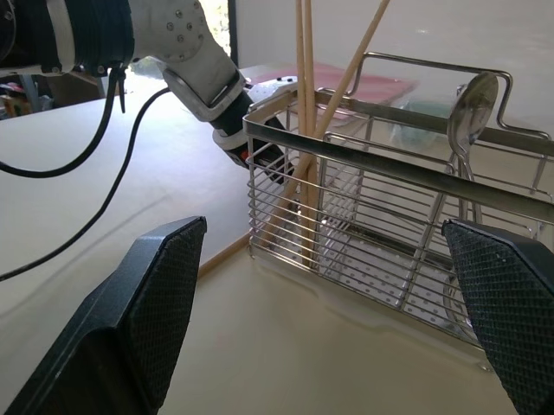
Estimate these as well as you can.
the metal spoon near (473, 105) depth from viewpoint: 20 cm
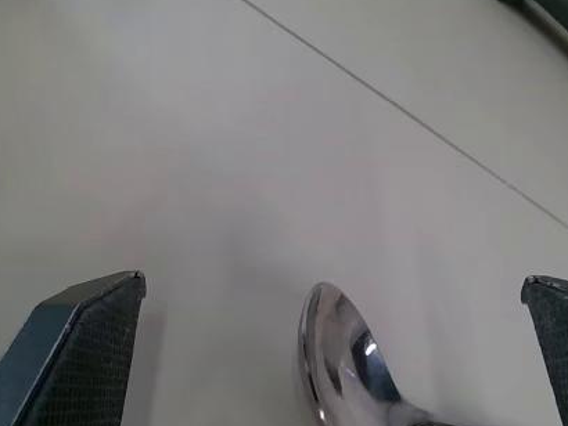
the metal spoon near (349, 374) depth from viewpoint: 13 cm
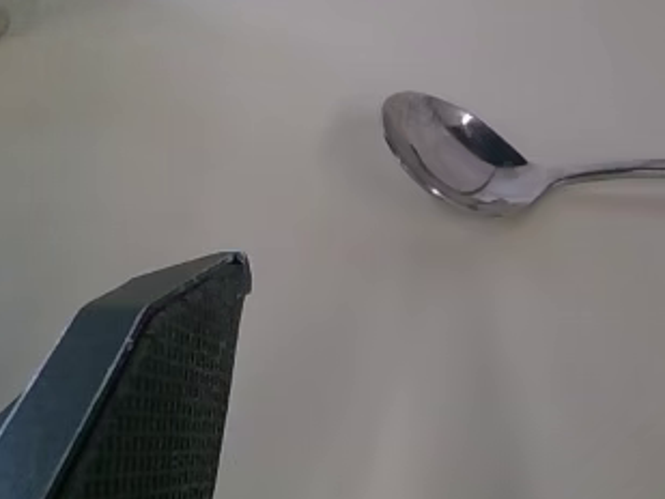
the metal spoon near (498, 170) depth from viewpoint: 23 cm
